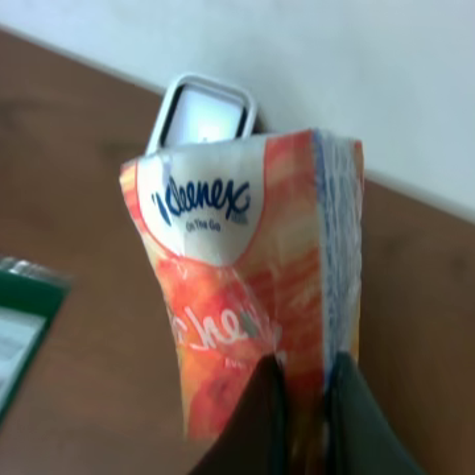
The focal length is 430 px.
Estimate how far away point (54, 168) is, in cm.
42.7
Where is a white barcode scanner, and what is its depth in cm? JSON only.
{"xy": [202, 118], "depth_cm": 41.0}
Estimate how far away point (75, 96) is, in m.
0.470
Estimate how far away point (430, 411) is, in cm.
43.8
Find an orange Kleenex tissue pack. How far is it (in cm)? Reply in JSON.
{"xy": [244, 264], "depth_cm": 8.6}
